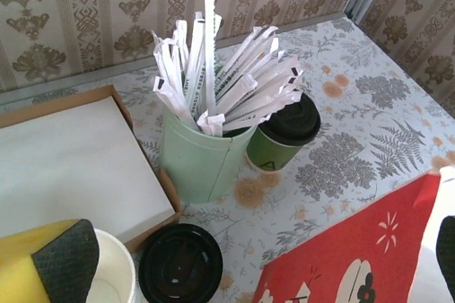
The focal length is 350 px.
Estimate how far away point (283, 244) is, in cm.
45.7
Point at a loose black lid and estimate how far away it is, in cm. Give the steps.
Pixel: (179, 268)
Edge pixels: (139, 263), (221, 274)
Size in the image = sqrt((221 - 139)^2 + (274 - 263)^2) = 83 px
Physical size ≈ 8.9 cm
Distance = focal length * physical size / size in the image = 350 * 8.9 / 83 = 37.5 cm
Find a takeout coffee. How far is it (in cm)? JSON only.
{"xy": [282, 134], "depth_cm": 42.6}
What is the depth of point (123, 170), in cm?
42.1
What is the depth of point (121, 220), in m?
0.382
